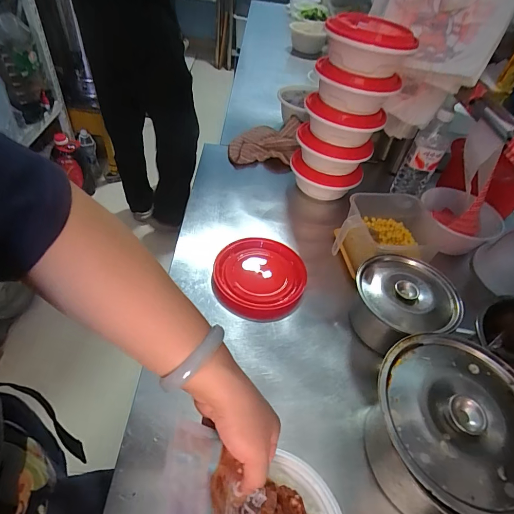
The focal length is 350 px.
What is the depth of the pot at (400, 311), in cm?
55.3
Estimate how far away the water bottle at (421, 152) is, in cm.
74.1
